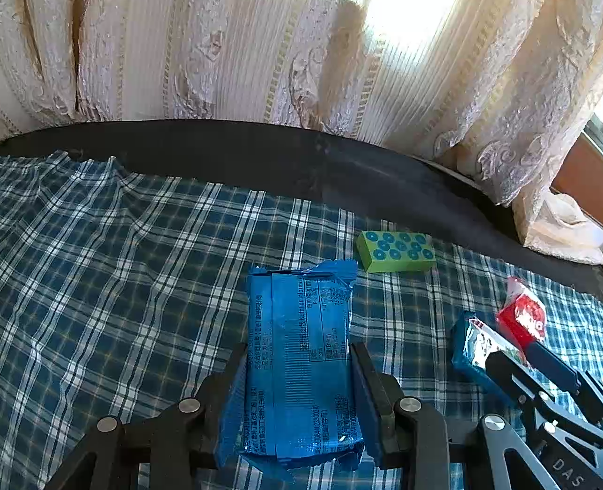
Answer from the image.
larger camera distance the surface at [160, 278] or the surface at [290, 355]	The surface at [160, 278].
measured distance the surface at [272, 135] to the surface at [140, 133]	146 mm.
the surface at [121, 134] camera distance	260 mm.
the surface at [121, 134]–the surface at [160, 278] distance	204 mm.
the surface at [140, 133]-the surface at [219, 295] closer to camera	The surface at [219, 295].
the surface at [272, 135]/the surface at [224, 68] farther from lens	The surface at [272, 135].
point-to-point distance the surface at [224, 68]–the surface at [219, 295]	219 mm.
